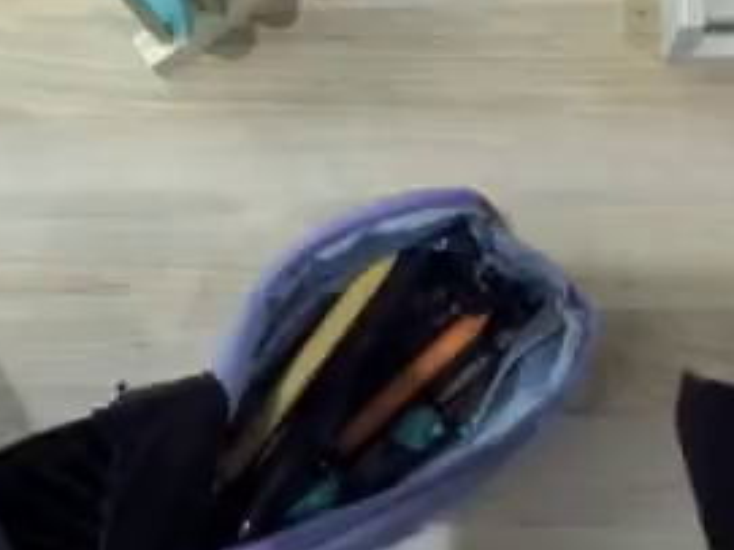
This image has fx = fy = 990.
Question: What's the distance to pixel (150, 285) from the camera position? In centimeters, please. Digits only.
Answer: 44.4

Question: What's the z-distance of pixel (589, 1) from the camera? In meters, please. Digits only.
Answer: 0.440

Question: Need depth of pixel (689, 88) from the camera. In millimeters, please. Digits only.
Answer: 429

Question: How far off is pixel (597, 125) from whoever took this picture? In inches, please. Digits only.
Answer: 17.0

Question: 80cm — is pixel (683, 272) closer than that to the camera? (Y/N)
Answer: Y

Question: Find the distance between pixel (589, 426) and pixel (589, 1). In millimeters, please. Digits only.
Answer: 188

